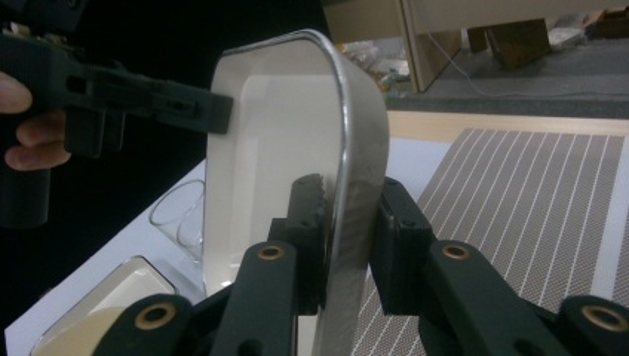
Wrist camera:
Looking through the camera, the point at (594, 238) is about 9.9 inches away.
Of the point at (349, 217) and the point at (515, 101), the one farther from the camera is the point at (515, 101).
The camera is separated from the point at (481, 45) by 74.7 inches.
